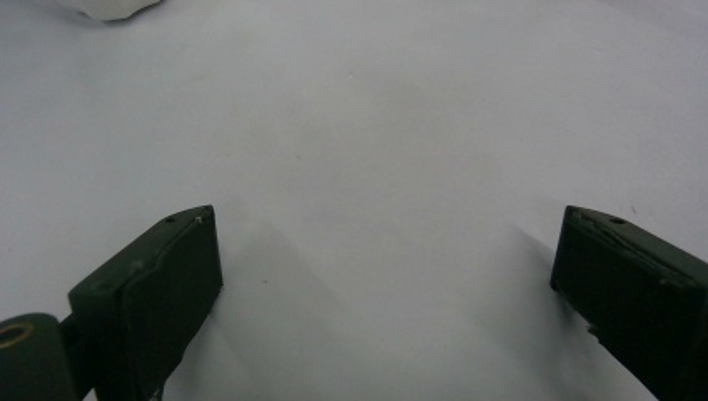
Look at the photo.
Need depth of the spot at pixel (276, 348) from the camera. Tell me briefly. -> About 3.5 in from the camera.
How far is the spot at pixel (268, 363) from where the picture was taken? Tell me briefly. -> Approximately 3.5 in.
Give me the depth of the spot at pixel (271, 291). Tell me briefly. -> 3.8 in or so.
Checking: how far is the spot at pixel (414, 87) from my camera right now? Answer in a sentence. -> The camera is 5.0 in from the spot at pixel (414, 87).
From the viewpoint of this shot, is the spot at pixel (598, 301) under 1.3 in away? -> No
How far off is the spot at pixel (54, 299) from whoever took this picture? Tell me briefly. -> 3.8 in or so.
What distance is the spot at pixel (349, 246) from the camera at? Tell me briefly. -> 4.0 in.
